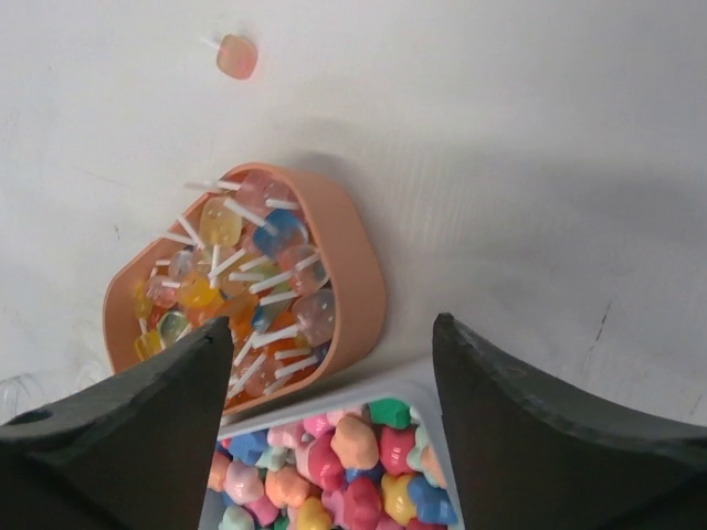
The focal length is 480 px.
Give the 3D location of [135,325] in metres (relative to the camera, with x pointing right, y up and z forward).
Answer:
(-0.139, -0.038, 0.297)

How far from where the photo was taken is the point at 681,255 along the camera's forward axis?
0.157 meters

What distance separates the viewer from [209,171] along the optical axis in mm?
291

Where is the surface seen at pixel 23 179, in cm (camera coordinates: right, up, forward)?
(-33.0, 8.6, 46.2)

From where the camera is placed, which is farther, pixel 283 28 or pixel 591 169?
pixel 283 28

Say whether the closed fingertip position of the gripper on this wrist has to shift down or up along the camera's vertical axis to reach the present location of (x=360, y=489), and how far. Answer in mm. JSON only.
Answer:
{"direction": "down", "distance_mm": 81}

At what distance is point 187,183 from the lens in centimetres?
30.4

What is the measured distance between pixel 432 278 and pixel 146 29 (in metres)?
0.266

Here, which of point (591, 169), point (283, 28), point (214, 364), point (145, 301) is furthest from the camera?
point (145, 301)

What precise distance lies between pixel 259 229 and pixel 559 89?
0.126 m

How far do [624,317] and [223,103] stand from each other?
0.766 ft

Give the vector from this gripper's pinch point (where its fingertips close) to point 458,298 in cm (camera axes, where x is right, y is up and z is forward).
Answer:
(5.1, 0.5, 5.3)

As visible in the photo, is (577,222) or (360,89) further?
(360,89)

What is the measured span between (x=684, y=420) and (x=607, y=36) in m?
0.131

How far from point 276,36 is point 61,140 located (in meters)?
0.266

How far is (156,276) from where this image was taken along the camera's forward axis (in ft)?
0.926

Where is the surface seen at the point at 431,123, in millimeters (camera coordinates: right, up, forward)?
(33, 60, 204)

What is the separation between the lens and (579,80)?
0.170m

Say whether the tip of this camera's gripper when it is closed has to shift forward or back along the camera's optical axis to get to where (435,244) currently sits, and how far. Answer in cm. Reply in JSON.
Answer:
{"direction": "forward", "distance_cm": 5.8}

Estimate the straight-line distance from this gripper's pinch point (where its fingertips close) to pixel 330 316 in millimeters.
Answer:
40

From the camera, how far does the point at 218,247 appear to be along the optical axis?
0.213 metres

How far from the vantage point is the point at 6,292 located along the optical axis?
51.1 cm

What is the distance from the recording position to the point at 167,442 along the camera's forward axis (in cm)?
8.9

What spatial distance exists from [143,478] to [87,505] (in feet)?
0.059

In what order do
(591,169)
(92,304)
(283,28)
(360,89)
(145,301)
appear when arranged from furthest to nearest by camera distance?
(92,304)
(145,301)
(283,28)
(360,89)
(591,169)

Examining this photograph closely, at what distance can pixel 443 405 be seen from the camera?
5.32 inches

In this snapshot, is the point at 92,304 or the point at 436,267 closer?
the point at 436,267
